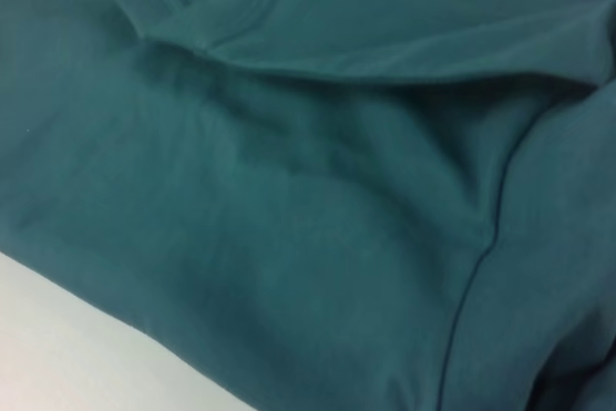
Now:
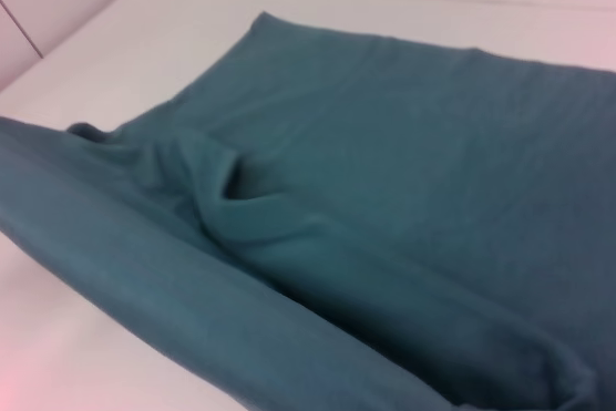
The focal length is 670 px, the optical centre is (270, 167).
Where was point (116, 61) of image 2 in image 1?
out of view
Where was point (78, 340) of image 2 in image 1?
out of view
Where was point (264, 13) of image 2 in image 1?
out of view
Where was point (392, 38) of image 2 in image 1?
out of view
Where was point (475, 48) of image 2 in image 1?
out of view
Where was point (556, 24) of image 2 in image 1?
out of view
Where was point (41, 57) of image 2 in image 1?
out of view
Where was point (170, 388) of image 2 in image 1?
out of view
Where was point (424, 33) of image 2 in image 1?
out of view
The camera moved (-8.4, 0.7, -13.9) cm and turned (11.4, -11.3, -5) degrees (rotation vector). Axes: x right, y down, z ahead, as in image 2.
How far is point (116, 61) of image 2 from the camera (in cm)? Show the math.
Same point in image 1: out of view, so can't triangulate
Depth by eye ~ 81.9 cm
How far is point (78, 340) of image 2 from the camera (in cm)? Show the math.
Same point in image 1: out of view, so can't triangulate
Depth by eye ~ 49.6 cm
